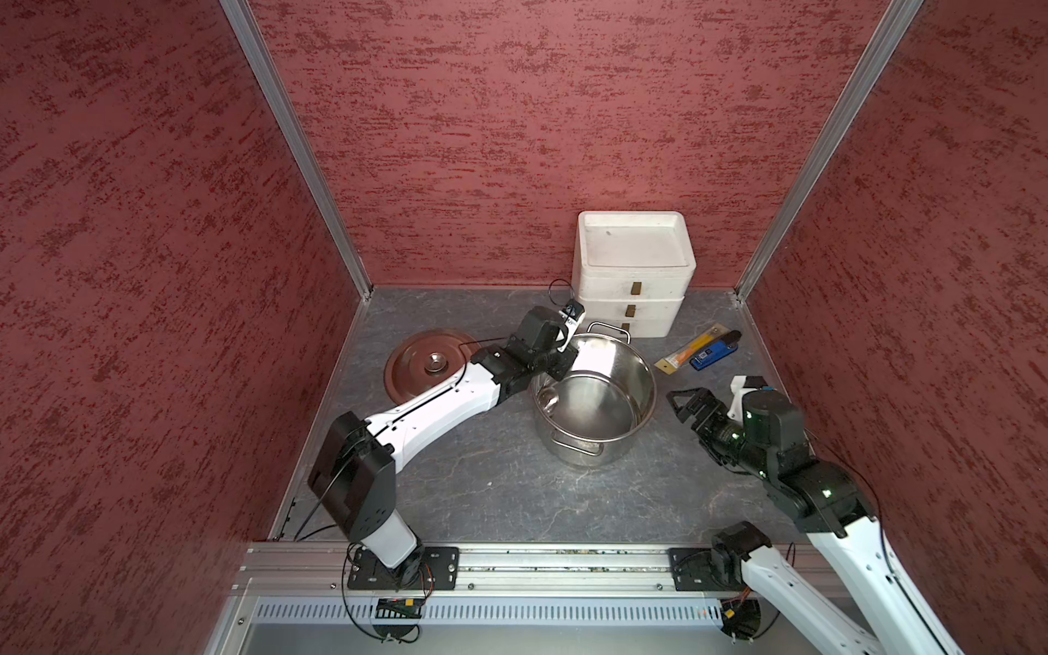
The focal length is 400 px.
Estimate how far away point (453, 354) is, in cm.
104.6
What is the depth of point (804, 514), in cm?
46.7
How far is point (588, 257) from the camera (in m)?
0.950
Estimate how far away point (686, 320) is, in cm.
115.5
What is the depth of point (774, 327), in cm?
111.9
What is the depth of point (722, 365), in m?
1.064
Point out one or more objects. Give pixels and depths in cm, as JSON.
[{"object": "blue stapler", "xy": [728, 343], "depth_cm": 108.5}]
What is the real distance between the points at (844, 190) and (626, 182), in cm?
47.3
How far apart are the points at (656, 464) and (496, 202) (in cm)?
75.3
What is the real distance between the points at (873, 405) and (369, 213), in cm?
124.7
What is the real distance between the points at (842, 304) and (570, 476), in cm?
71.1
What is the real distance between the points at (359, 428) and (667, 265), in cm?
75.8
